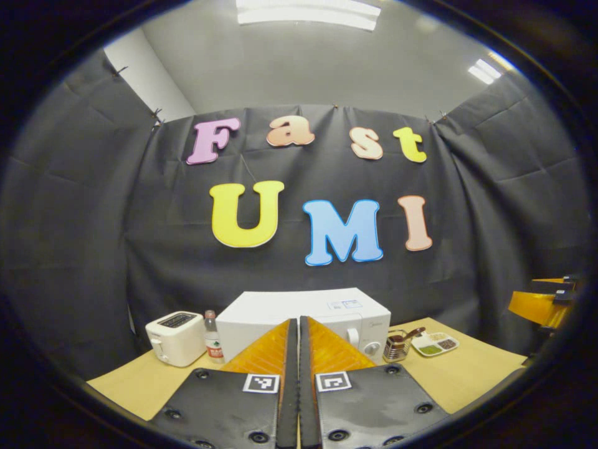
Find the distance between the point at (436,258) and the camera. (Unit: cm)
84.8 cm.
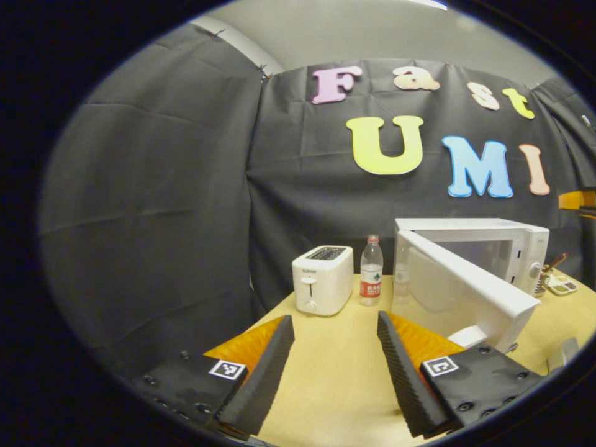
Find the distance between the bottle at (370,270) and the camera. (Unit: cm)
52.1 cm.
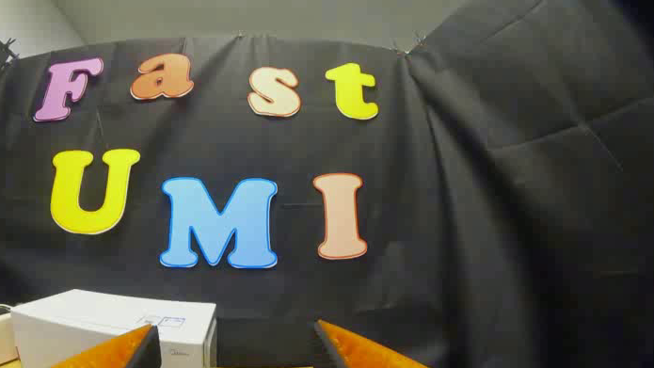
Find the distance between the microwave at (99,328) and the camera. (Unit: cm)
34.6 cm.
